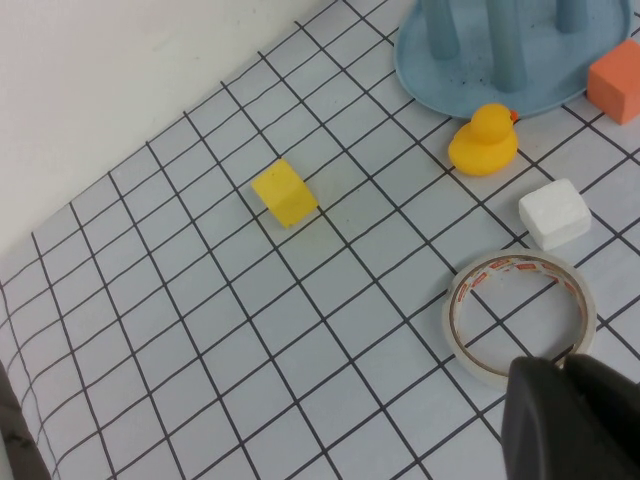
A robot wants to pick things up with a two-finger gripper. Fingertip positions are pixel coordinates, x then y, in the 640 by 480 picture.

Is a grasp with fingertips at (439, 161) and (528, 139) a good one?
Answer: Yes

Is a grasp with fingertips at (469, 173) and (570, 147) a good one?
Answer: No

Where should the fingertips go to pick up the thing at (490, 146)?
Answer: [[436, 160], [531, 136]]

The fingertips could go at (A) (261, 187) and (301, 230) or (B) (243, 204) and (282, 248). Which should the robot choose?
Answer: A

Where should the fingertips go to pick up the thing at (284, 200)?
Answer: [[262, 221], [316, 180]]

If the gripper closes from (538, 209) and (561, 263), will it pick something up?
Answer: No

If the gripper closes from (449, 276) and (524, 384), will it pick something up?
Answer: Yes

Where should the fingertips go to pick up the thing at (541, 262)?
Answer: [[429, 330], [477, 321]]

